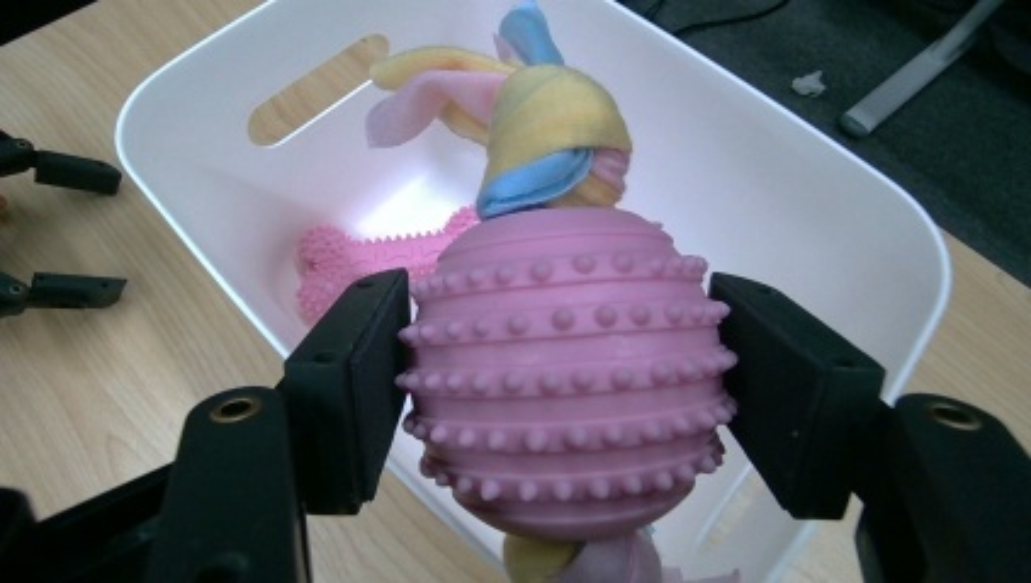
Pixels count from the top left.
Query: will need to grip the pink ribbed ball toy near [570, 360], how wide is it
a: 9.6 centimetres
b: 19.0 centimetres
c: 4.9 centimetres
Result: c
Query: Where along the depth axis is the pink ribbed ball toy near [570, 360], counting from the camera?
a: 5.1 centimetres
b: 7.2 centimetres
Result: b
